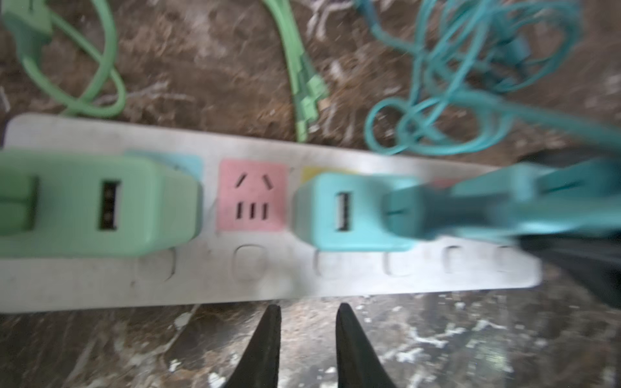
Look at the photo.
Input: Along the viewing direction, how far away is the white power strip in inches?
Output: approximately 4.3 inches
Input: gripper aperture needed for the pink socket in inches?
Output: approximately 1.3 inches
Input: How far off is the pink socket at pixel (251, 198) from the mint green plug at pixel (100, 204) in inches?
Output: approximately 2.3 inches
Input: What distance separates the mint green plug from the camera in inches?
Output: approximately 2.3 inches
